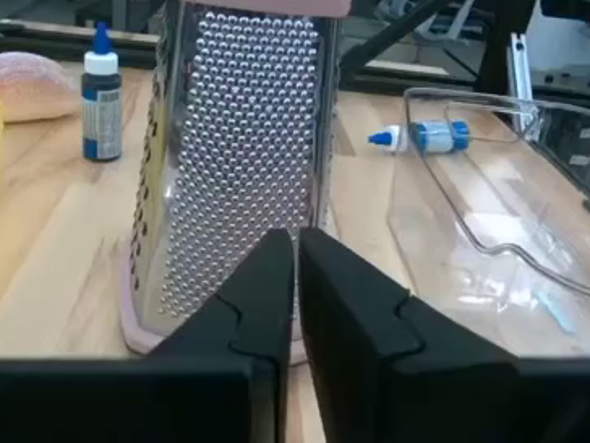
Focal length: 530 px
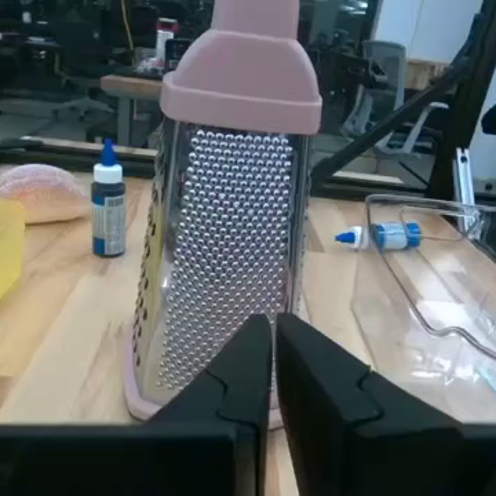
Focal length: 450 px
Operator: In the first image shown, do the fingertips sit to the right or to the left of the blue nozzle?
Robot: right
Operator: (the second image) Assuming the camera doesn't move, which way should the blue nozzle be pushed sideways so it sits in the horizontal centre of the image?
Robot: right
